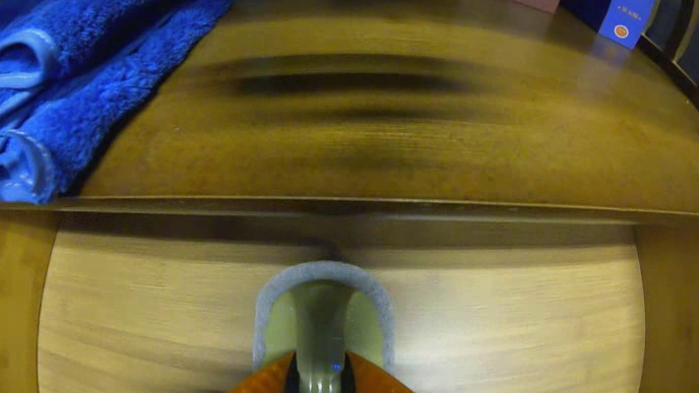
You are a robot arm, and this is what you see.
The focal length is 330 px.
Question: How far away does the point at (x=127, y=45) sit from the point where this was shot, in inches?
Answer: About 3.7 inches.

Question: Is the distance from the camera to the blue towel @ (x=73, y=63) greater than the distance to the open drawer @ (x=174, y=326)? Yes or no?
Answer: No.

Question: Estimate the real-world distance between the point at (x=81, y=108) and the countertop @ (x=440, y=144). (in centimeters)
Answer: About 11.5 centimeters.

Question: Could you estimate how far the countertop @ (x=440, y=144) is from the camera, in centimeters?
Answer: About 9.6 centimeters.

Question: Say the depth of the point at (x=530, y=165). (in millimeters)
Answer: About 92 millimeters.

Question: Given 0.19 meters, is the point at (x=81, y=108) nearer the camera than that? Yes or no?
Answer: Yes.

